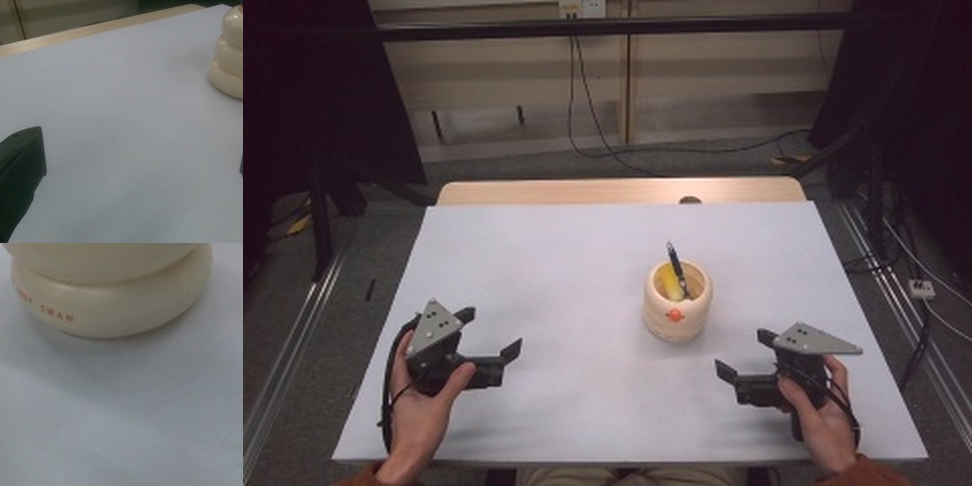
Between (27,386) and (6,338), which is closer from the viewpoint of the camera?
(27,386)

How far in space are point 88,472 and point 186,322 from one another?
0.089 meters

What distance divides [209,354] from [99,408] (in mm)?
56

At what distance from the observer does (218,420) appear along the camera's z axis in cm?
15.4

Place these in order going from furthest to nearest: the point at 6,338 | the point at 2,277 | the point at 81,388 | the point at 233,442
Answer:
the point at 2,277 → the point at 6,338 → the point at 81,388 → the point at 233,442

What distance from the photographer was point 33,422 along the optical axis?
0.523 feet

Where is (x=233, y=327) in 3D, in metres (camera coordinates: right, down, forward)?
(0.053, -0.018, 0.187)

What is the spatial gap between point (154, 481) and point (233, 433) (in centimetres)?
3.6

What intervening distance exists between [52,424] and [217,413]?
0.066 m

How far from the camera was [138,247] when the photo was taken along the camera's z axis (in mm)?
146

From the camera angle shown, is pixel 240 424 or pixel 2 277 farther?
pixel 2 277

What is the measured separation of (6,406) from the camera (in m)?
0.166

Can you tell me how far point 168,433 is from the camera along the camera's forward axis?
0.152 m

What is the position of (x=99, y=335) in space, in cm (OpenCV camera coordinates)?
(-1.0, -1.3, 17.5)

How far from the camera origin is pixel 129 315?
167mm

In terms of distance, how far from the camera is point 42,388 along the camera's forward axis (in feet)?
0.560

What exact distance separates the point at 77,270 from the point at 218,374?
0.243 ft

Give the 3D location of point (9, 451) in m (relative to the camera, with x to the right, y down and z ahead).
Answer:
(-0.044, 0.034, 0.152)

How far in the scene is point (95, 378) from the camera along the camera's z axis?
173 mm

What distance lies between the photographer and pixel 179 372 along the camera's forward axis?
171 millimetres

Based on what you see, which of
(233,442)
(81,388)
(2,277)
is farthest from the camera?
(2,277)

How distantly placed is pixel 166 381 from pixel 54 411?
50mm

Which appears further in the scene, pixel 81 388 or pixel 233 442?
pixel 81 388
